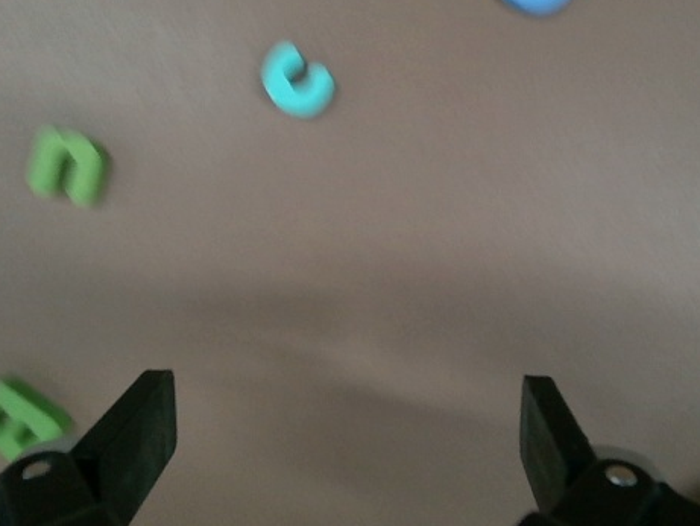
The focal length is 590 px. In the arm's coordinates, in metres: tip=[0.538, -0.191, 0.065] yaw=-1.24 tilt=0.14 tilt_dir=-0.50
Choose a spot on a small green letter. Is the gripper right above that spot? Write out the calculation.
Small green letter: pixel (69, 164)
Spot straight below the gripper: (342, 337)
Error right in the image: about -0.103 m
Error up in the image: about 0.070 m
Image right, in the arm's axes = (cos(yaw), sin(yaw)) = (cos(-1.24), sin(-1.24)) = (0.325, -0.946)
Image up, in the arm's axes = (-sin(yaw), cos(yaw)) = (0.946, 0.325)
Move = error right * image right + error up * image up = -0.103 * (0.325, -0.946) + 0.070 * (0.946, 0.325) = (0.033, 0.120) m
Target = tip + move = (0.538, -0.191) + (0.033, 0.120) = (0.571, -0.071) m
Distance to move = sqrt(0.033^2 + 0.120^2) = 0.124 m
Lined up (within 0.02 m)? 0.124 >= 0.02, so no
